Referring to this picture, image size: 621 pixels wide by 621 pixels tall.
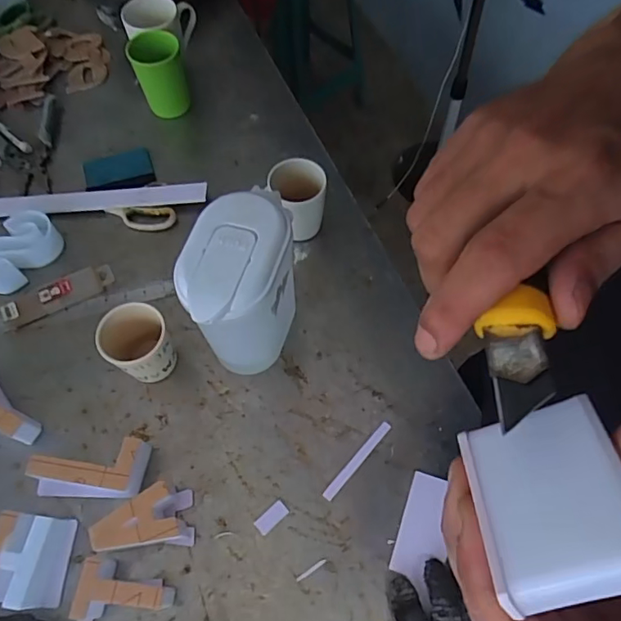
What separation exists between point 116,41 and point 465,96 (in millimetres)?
954

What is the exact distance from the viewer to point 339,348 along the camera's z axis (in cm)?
64.3

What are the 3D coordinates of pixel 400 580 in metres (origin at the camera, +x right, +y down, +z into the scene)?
(0.092, 0.274, 0.516)

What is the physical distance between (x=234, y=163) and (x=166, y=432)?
0.41 metres

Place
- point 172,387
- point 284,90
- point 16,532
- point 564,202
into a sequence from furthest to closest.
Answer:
point 284,90, point 172,387, point 16,532, point 564,202

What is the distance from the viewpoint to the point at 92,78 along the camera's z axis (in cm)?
91.1

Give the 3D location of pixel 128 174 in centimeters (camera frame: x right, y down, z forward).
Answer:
(-26.8, -20.0, 77.1)

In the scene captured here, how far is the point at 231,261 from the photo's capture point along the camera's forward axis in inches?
19.21

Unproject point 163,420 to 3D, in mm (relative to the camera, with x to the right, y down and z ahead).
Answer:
(-174, 131, 612)

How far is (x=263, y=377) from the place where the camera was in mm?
631

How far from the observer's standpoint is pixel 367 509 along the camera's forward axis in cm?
55.9

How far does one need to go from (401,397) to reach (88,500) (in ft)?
1.22

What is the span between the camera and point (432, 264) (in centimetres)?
19.6

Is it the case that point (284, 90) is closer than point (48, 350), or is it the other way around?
point (48, 350)

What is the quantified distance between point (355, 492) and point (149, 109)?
2.255 ft

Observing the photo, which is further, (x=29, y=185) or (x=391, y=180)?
(x=391, y=180)

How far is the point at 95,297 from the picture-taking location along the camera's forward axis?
0.69 m

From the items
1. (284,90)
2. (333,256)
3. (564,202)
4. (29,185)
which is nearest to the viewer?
(564,202)

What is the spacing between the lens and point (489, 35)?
1.35 metres

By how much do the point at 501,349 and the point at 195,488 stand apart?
0.48 m

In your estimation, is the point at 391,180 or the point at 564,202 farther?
the point at 391,180

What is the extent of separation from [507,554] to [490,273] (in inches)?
3.36

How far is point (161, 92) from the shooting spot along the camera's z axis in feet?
2.64
